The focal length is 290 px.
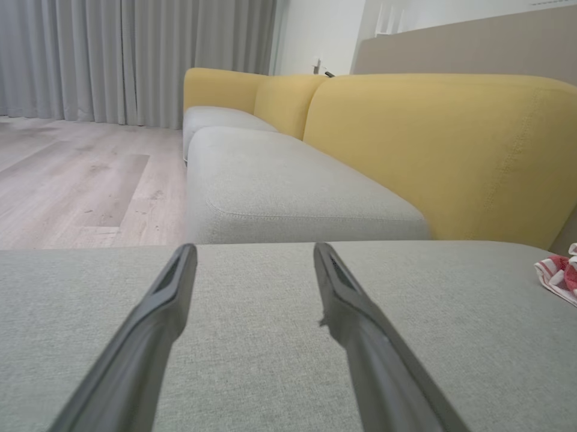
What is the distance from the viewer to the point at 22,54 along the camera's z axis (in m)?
2.54

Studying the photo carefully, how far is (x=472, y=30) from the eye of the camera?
3.587 feet

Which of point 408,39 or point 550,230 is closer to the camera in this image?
point 550,230

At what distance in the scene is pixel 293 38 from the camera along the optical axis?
2710 mm

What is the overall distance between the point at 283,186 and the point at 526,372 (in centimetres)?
52.1

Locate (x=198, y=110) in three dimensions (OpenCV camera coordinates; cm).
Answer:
(-67.6, -80.0, 217.5)

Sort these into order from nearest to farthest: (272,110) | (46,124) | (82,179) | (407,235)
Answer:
(407,235) < (82,179) < (272,110) < (46,124)

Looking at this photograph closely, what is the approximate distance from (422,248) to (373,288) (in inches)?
7.71

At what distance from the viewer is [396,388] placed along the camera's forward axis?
5.9 cm

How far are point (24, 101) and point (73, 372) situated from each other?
12.459 feet

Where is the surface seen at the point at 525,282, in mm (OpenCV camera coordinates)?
(310, 88, 409)

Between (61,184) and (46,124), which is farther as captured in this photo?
(46,124)

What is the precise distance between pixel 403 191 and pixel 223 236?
574 millimetres

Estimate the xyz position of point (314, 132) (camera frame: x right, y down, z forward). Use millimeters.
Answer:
(123, -414, 1509)

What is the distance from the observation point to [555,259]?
0.40 m

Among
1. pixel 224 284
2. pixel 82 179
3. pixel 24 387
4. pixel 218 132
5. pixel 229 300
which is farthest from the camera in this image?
pixel 82 179

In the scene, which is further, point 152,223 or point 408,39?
point 408,39

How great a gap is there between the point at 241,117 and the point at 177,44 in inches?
68.31

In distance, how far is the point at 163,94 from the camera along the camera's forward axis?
3.13m

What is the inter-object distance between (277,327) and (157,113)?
11.524 feet

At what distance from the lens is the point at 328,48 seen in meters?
2.05

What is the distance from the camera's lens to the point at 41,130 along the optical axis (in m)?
2.33

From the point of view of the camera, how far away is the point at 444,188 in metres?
0.77
